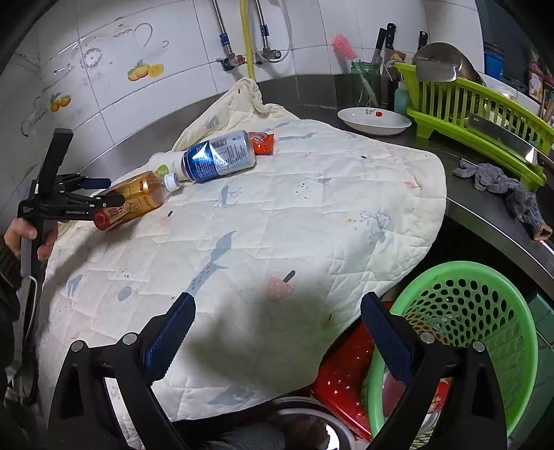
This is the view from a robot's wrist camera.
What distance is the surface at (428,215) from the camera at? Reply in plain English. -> From the lens, the surface at (428,215) is about 9.8 inches away.
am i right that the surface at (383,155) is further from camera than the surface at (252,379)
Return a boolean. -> true
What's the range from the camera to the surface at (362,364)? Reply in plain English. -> The image puts the surface at (362,364) at a depth of 13.6 inches.
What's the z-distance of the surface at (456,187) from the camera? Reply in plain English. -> The scene depth at the surface at (456,187) is 9.7 inches.
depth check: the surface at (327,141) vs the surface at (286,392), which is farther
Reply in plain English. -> Of the surface at (327,141) and the surface at (286,392), the more distant from the viewpoint is the surface at (327,141).
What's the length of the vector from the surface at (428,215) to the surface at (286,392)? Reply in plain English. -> Taking depth into account, the surface at (428,215) and the surface at (286,392) are 11.8 inches apart.
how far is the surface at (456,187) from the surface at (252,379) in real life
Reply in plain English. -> The real-world distance between the surface at (252,379) and the surface at (456,187) is approximately 15.4 inches.
